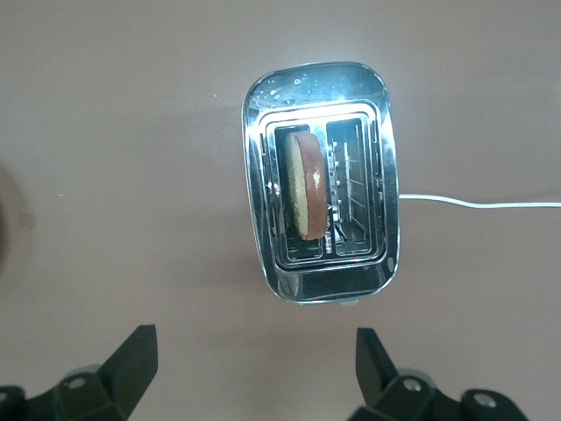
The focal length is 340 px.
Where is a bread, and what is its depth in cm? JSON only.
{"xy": [304, 158], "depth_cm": 29.8}
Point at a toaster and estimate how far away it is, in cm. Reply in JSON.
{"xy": [336, 101], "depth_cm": 33.1}
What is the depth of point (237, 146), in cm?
52.2
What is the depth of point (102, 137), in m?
0.521
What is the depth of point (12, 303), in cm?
56.7
